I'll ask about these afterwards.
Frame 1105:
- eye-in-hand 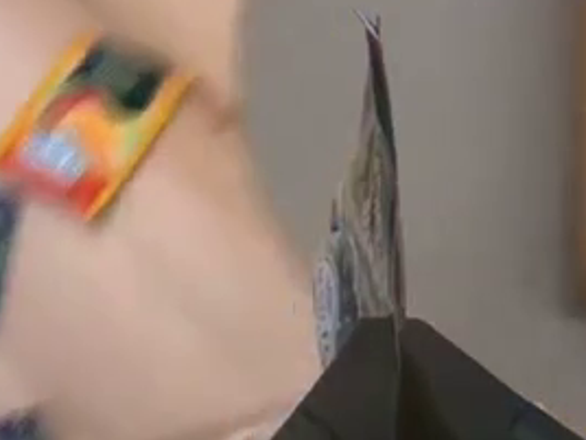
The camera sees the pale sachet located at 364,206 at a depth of 12.3 cm.
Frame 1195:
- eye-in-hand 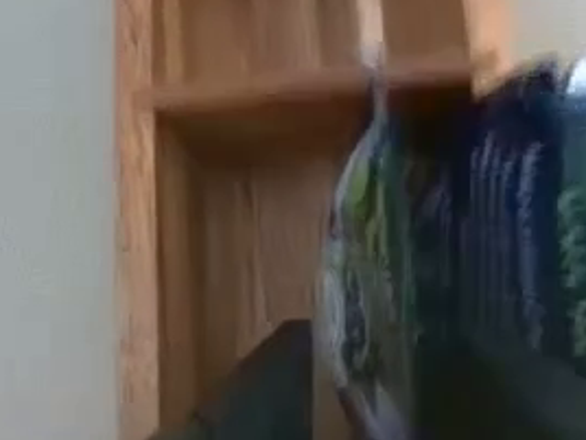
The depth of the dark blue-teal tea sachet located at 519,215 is 10.5 cm.
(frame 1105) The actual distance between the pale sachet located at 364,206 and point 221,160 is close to 18.1 cm.
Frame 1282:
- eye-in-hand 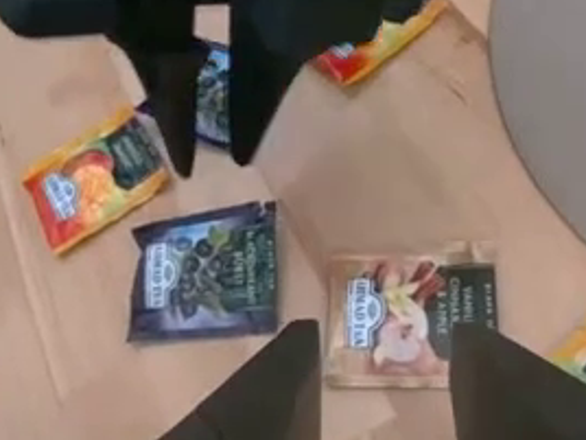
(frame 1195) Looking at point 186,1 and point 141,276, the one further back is point 186,1.
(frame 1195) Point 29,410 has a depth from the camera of 18.0 cm.
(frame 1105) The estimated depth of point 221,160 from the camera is 29.8 cm.
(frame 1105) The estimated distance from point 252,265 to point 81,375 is 7.9 cm.
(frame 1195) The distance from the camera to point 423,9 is 18.1 cm.
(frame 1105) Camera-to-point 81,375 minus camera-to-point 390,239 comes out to 16.4 cm.
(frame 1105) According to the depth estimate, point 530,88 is 28.0 cm from the camera.
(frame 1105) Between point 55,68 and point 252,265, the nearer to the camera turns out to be point 252,265.
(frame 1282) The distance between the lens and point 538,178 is 32.3 cm.
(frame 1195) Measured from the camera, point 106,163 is 19.3 cm away.
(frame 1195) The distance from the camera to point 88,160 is 19.4 cm.
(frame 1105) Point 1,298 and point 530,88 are 23.2 cm apart.
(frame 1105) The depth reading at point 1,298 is 29.8 cm.
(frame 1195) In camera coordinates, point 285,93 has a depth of 13.8 cm.
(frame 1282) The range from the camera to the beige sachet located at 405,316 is 30.8 cm.
